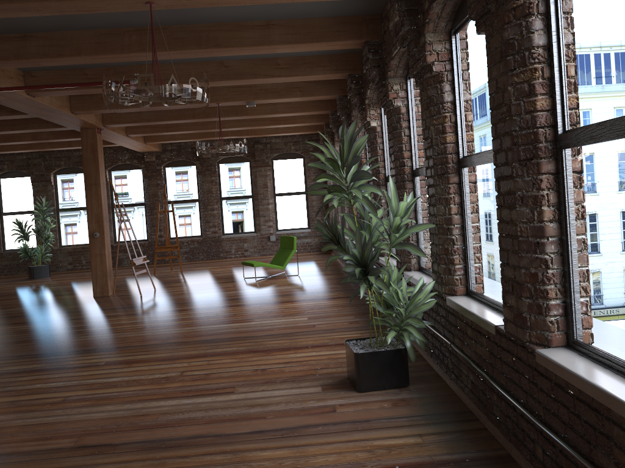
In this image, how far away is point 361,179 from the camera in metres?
3.93

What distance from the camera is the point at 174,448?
340cm

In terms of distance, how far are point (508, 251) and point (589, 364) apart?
71cm

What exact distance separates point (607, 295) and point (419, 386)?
2.16 meters

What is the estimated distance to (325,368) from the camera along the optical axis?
15.7 feet

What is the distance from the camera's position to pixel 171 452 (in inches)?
132

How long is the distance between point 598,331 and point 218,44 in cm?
448

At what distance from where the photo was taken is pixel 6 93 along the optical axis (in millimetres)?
6687

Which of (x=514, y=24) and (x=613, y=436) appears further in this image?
(x=514, y=24)

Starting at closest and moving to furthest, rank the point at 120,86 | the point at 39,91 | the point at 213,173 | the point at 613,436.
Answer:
the point at 613,436 → the point at 120,86 → the point at 39,91 → the point at 213,173

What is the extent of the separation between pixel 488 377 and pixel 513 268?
0.83m

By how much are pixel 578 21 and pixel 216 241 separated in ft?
42.7

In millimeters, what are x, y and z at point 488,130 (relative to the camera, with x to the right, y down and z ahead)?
(1164, -519, 3575)

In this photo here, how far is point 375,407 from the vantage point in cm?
382

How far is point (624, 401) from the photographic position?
1.97m

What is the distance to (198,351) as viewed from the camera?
18.6ft

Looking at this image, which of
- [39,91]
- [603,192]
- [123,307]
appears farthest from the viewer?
[123,307]

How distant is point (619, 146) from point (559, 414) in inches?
48.6

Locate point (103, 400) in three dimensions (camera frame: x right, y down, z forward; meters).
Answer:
(-1.69, 1.55, 4.38)

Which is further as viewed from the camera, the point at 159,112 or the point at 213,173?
the point at 213,173

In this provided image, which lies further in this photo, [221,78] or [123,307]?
[123,307]

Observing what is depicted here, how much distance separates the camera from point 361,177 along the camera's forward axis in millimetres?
3948

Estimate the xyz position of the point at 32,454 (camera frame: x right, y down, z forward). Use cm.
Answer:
(-179, 157, 346)
